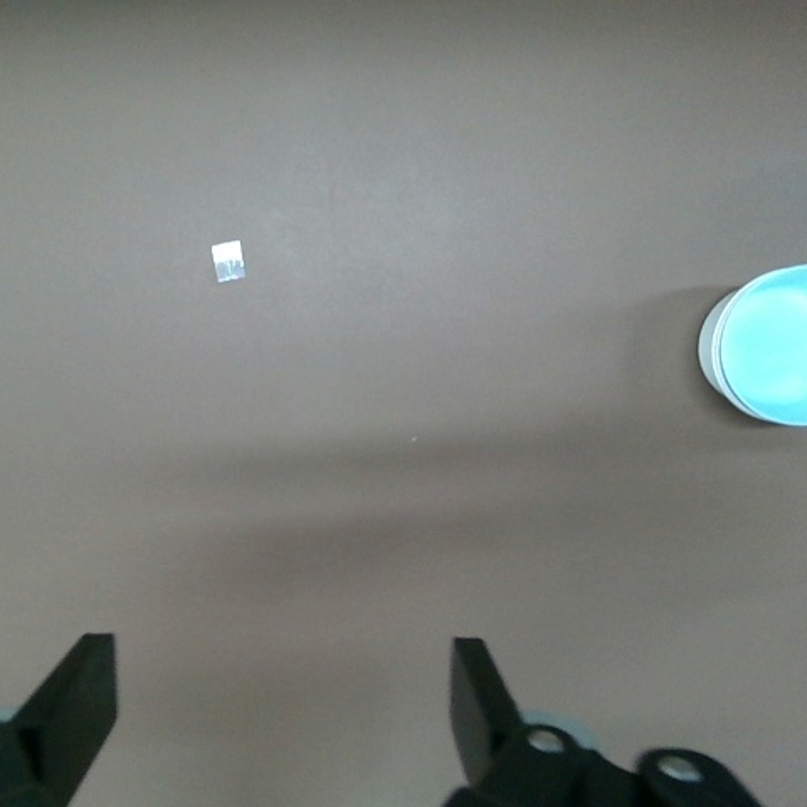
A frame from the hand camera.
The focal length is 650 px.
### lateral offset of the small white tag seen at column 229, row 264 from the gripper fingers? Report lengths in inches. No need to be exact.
3in left

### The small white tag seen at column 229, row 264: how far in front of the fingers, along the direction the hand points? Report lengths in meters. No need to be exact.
approx. 0.40m

